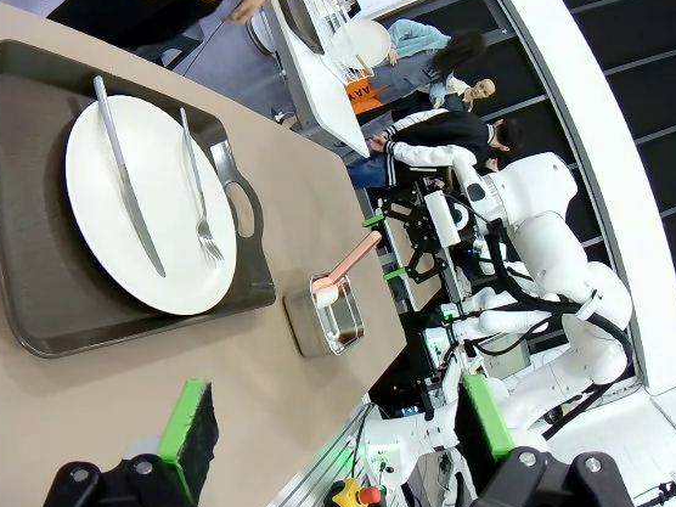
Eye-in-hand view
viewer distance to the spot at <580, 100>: 3.90 m.
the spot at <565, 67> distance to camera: 3.93 m.
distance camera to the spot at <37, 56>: 0.32 m.
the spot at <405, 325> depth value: 2.09 m.
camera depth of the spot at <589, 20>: 3.81 m.
